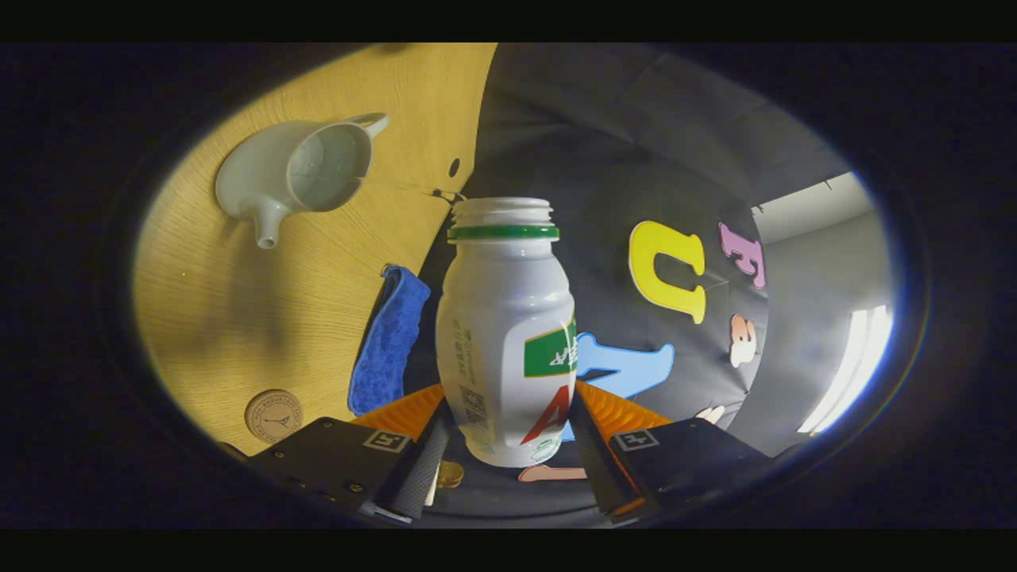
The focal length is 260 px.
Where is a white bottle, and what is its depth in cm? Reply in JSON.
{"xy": [506, 307], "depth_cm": 8.2}
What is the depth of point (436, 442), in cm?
10.0
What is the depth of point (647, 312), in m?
0.538
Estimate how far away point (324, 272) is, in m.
0.180
